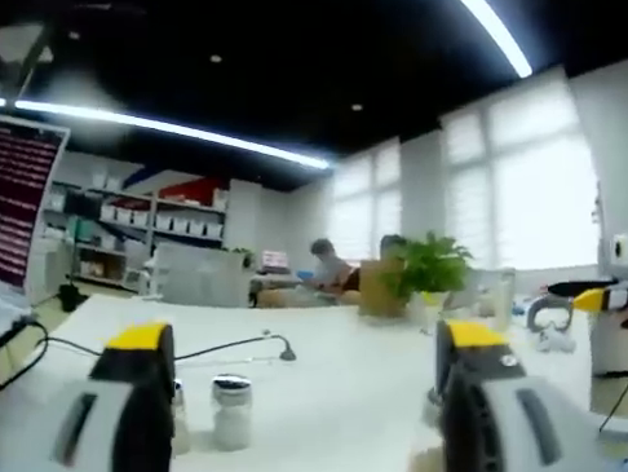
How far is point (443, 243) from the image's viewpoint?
983mm

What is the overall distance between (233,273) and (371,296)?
808 millimetres

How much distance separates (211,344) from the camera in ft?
1.938

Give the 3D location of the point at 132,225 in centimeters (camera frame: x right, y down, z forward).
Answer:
(-332.2, -10.4, 412.5)

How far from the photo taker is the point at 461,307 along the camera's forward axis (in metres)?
1.275

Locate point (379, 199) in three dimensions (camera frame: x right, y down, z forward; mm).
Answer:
(909, -492, 3639)

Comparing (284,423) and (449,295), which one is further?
(449,295)

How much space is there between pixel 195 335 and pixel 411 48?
2.595 m

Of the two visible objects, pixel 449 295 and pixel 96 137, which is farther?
pixel 96 137

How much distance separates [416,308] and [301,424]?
30.80 inches

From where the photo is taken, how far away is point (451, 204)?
2.609 metres

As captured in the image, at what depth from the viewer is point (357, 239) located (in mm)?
3965

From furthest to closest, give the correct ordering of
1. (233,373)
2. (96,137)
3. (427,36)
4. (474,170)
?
(96,137), (474,170), (427,36), (233,373)

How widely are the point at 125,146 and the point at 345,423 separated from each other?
18.408 feet

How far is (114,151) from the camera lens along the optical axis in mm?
4014

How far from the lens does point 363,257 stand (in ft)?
12.504

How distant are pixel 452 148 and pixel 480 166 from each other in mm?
429

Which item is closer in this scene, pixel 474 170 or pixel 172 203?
pixel 474 170

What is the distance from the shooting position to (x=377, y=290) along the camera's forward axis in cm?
115.6

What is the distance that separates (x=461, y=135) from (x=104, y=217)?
5715mm

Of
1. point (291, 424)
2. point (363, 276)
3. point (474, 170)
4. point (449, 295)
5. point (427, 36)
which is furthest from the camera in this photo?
point (474, 170)

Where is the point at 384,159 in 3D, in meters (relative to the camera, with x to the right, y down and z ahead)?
(0.998, -1.055, 3.582)

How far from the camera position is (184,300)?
1.413m
